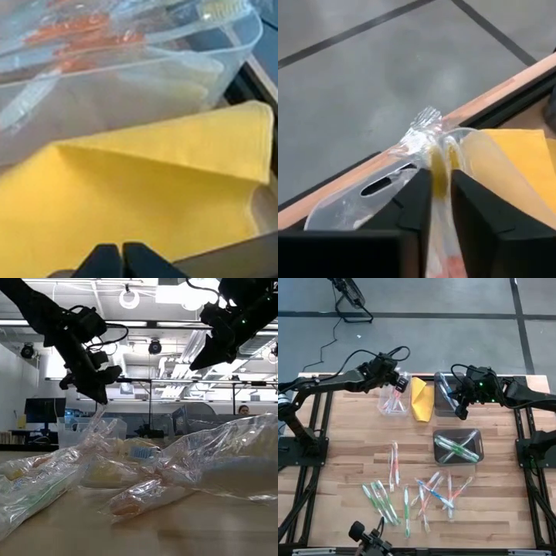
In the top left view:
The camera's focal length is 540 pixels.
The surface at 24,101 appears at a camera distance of 0.34 meters.
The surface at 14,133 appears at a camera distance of 0.35 meters.
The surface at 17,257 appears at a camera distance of 0.29 meters.
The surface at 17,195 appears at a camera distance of 0.30 meters.
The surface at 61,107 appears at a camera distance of 0.36 meters.
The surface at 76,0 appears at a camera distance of 0.39 meters.
